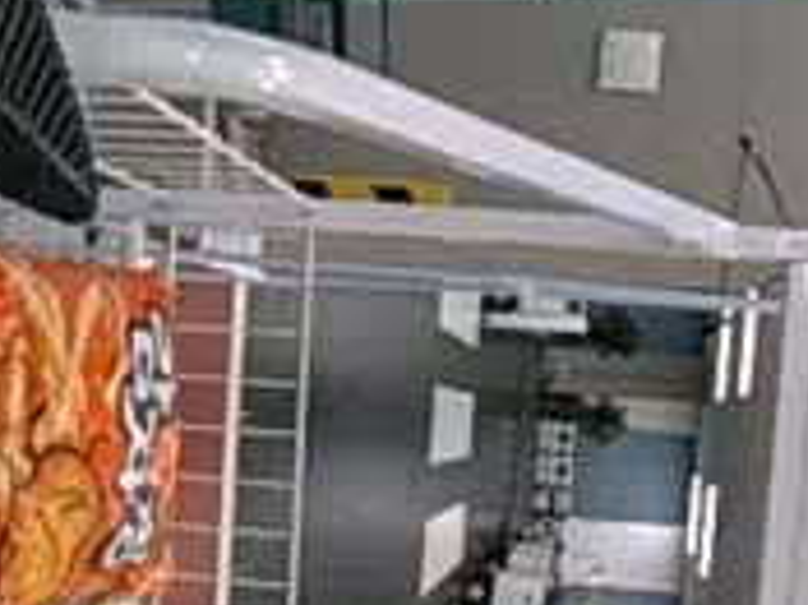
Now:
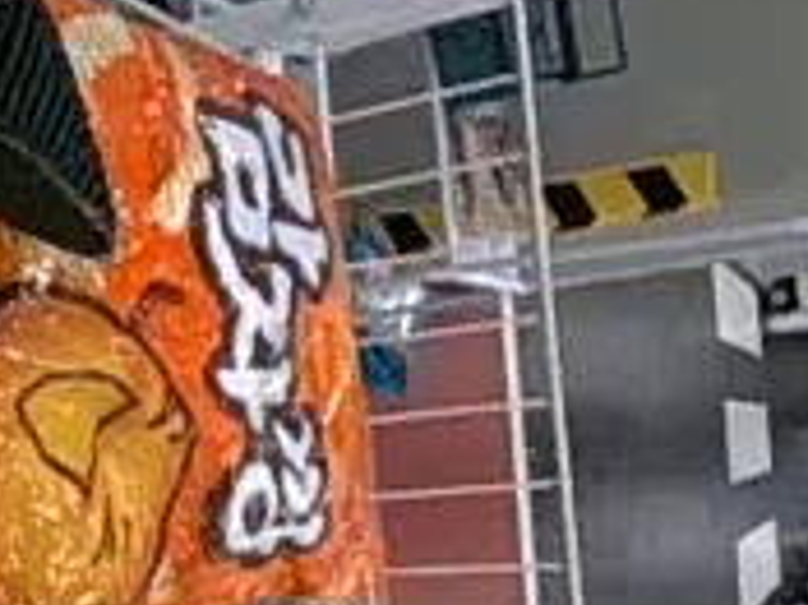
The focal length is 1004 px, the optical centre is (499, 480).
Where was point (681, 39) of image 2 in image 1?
[440, 79]
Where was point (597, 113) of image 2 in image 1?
hidden
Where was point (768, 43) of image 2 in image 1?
[514, 104]
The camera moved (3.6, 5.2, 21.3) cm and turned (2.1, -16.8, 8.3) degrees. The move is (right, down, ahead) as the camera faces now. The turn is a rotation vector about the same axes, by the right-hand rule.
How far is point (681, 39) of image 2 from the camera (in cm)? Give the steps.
In image 1: (440, 79)
Lens distortion: small
With the camera's turn undone = (440, 79) rotated by (-2.1, 16.8, -8.3) degrees = (681, 106)
Disparity in y = 106 − 39 = 67 px
Pixels from centre = 106 − 480 = -374 px
Depth = (focal length × move down − pixels from centre × move ahead) / disparity = (1004 × 5.2 − (-374) × 21.3) / 67 = (5220.8 − (-7966.2)) / 67 = 13187 / 67 = 196.8 cm
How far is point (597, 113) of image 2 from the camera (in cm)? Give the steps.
In image 1: hidden, so can't triangulate
Estimated depth ≈ 204.3 cm
